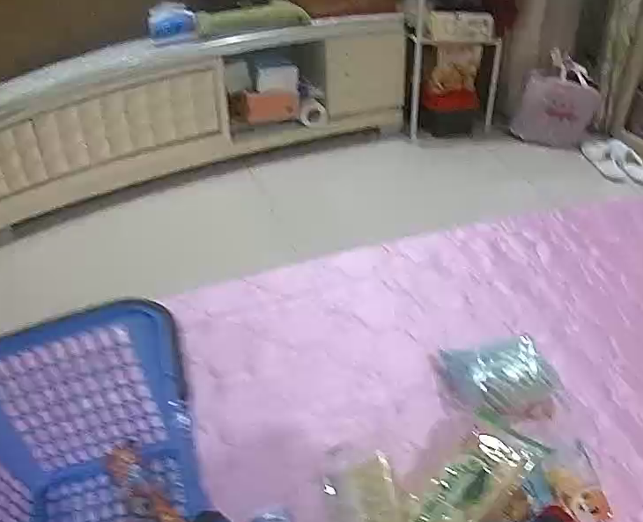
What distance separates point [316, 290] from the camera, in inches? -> 20.7 in
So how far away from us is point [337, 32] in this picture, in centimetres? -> 154.9 cm
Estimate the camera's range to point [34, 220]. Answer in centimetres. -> 154.9 cm
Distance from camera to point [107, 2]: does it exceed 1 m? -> Yes
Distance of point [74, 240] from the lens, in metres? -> 1.429 m
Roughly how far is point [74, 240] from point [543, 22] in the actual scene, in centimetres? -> 163.8 cm
